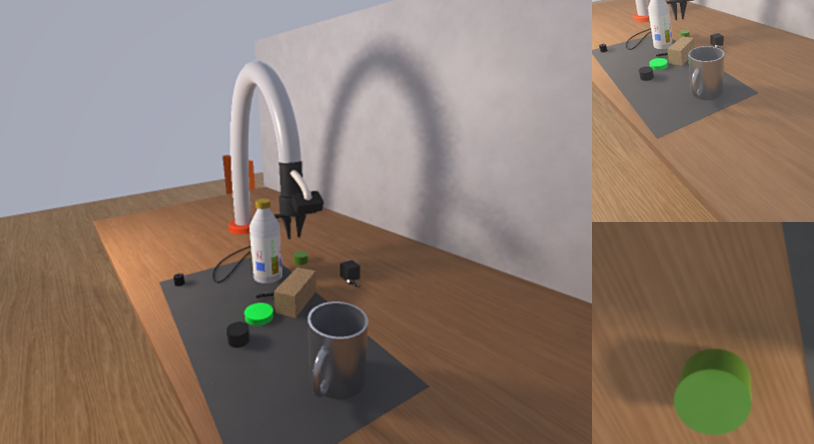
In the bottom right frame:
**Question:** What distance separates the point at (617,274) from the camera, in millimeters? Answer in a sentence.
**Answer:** The point at (617,274) appears at a camera distance of 180 millimeters.

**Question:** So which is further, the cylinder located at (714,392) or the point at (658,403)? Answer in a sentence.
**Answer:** Comparing the cylinder located at (714,392) with the point at (658,403), the object at greater depth is the point at (658,403).

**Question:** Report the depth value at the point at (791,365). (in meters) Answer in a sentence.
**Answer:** Relative to the camera, the point at (791,365) sits at a depth of 0.189 meters.

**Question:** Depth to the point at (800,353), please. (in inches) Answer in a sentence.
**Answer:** The depth of the point at (800,353) is 7.3 inches.

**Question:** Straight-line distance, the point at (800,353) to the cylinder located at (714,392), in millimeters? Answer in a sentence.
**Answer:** The 3D distance between the point at (800,353) and the cylinder located at (714,392) comes to 45 millimeters.

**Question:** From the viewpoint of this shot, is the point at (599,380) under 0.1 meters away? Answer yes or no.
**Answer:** no

